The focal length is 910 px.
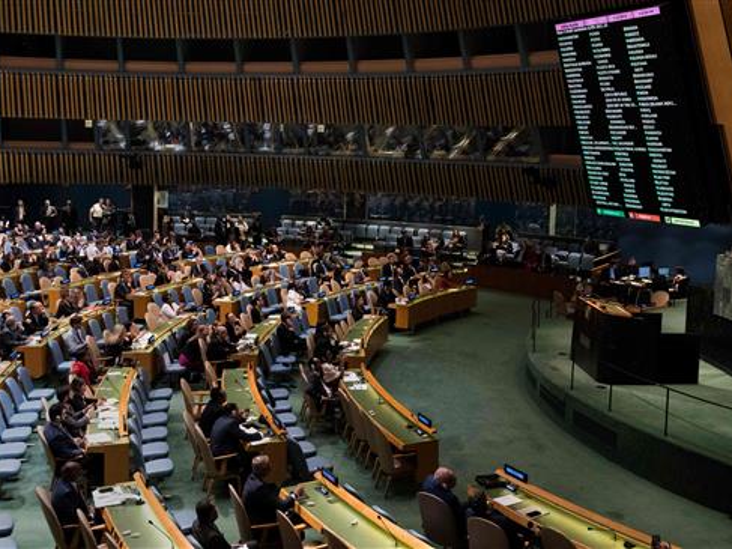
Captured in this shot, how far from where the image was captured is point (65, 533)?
24.0ft

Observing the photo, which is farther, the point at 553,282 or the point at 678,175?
the point at 553,282

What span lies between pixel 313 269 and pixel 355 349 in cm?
727

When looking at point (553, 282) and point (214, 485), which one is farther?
point (553, 282)

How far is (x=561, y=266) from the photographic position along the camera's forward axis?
2278cm

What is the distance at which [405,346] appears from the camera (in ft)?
54.9

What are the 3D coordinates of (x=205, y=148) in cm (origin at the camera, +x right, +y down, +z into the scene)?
(-456, -358, 2591)

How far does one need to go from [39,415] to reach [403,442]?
4327 millimetres

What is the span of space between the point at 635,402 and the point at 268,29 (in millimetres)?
15844

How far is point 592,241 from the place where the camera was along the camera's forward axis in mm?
23093

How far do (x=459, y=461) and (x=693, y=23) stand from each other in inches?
308

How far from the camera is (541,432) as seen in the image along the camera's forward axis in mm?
11914

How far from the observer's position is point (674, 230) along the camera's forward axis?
20.2 meters

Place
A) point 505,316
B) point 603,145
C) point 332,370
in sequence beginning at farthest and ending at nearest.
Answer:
point 505,316
point 603,145
point 332,370

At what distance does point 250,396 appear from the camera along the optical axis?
10629 millimetres

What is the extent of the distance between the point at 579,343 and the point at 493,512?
20.5 ft

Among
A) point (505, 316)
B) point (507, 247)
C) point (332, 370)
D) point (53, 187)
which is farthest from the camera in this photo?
point (53, 187)

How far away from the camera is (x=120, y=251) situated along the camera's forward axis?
836 inches

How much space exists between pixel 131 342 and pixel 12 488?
380 cm

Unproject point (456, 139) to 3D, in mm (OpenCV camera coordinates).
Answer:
(2289, -3432, 23095)

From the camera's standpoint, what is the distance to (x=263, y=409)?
32.9 ft

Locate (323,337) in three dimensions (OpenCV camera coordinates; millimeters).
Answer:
(-605, 909, 13127)
